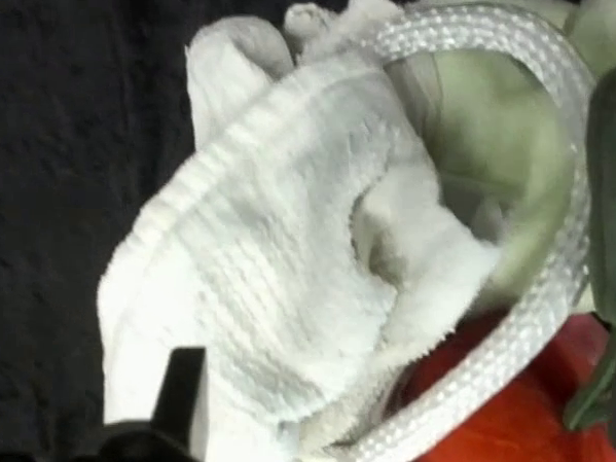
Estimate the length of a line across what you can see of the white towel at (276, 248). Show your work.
Real size ≈ 10.6 cm
Endpoints: (150, 201), (460, 317)
Size in the image = √((460 - 150)² + (317 - 201)²) = 331 px
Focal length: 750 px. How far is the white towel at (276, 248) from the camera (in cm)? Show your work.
Depth = focal length · real size / size in the image = 750 · 10.6 / 331 = 24.0 cm
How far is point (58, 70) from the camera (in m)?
0.333
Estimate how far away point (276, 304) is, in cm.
23.3
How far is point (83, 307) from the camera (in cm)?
38.0
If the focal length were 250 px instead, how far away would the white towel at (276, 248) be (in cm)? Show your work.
Depth = focal length · real size / size in the image = 250 · 10.6 / 331 = 8.0 cm
